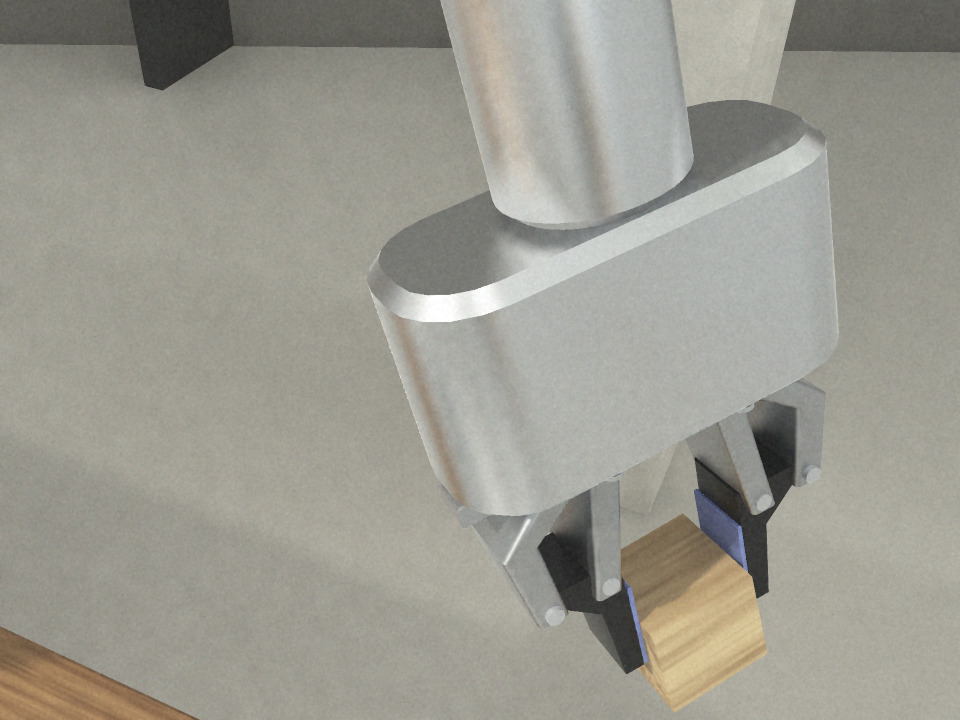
For the cube, the width is 3.1 cm.
